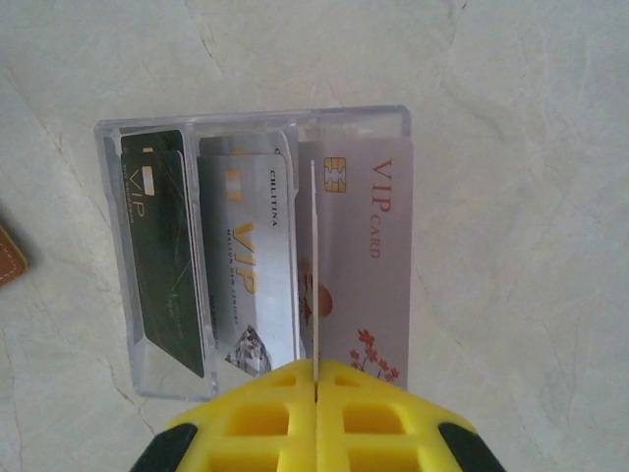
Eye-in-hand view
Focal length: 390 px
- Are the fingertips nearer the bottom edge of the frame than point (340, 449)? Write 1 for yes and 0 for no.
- 0
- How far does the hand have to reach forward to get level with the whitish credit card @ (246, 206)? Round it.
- 0.04 m
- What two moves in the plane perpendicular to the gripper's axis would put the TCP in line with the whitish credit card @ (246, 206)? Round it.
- 0.02 m left; 0.03 m up
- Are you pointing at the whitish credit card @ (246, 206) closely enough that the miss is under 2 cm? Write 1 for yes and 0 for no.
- 0
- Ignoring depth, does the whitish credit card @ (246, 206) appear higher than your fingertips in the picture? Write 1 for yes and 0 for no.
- 1
